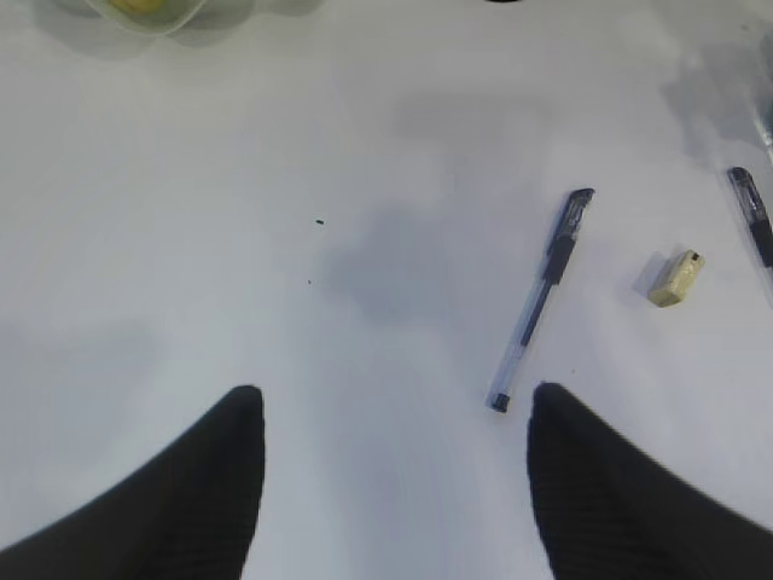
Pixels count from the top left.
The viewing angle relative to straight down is 17°.
